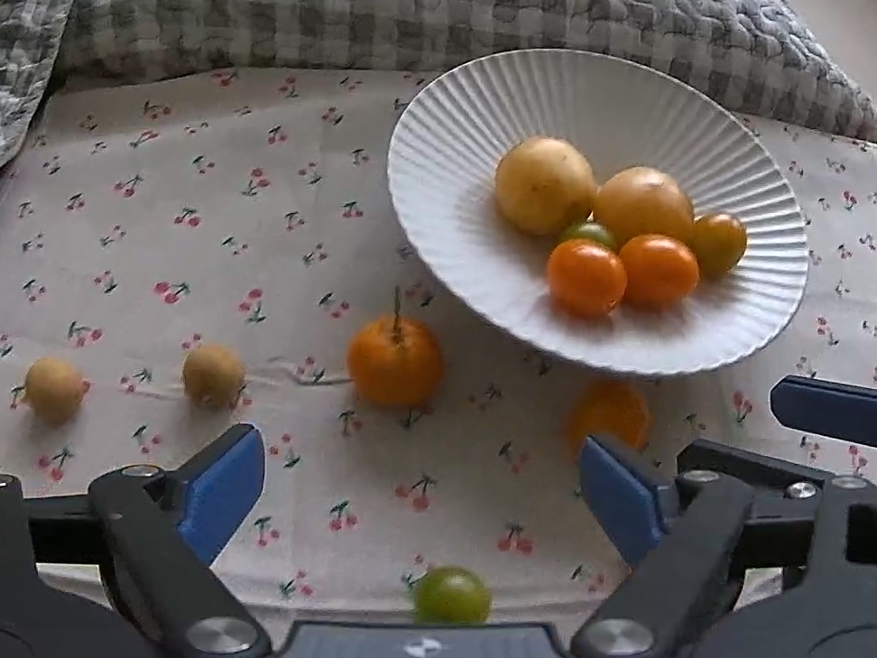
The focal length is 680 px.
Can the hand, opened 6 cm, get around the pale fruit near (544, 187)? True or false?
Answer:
True.
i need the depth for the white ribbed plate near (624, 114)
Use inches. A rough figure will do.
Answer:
14 in.
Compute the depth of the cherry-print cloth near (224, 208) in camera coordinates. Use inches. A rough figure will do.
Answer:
13 in.
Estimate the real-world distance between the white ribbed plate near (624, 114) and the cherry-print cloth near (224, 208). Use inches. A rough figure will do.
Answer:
9 in.
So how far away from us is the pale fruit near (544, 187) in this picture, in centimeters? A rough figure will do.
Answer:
31 cm.
